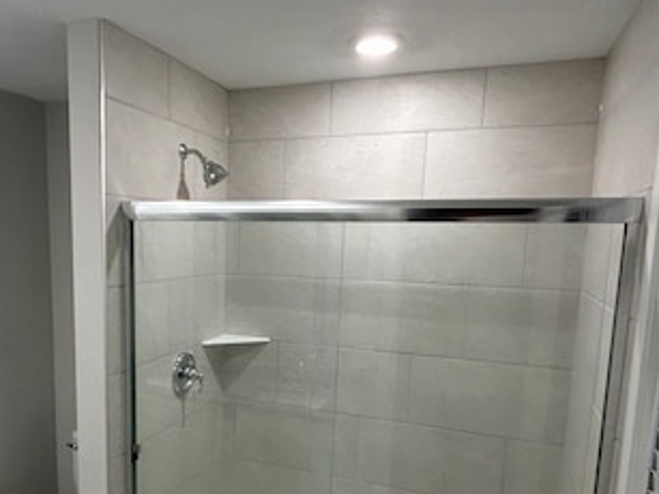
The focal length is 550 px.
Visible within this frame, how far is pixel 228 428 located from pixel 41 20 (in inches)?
68.9

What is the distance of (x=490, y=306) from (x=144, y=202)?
1335mm

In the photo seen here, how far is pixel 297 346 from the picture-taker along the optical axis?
2.30 m

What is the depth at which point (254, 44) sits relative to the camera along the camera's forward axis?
6.37 ft

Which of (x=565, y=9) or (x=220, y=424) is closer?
(x=565, y=9)

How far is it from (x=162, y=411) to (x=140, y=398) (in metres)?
0.17

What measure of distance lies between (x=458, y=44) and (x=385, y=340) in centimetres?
110

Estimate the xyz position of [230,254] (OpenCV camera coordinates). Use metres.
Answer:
(-0.43, 0.04, 2.28)

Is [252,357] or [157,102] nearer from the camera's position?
[157,102]

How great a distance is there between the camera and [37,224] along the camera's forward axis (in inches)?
103

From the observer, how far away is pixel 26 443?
2519mm

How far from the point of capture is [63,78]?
89.8 inches

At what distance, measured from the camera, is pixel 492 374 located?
220 cm

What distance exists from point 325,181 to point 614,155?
1056mm

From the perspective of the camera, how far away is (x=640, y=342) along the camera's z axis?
4.43 feet

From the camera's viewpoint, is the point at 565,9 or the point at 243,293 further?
the point at 243,293

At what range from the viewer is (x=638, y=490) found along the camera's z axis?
1.28m

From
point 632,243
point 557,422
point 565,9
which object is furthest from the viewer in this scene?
point 557,422

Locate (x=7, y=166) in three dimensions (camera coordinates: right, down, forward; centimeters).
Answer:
(-154, -38, 245)

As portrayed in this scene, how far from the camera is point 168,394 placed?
2072 millimetres

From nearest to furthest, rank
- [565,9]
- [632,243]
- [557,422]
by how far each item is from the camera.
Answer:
[632,243], [565,9], [557,422]

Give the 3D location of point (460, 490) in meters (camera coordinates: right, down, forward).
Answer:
(0.52, 1.01, 2.23)

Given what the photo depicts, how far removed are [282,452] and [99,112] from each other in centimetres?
160
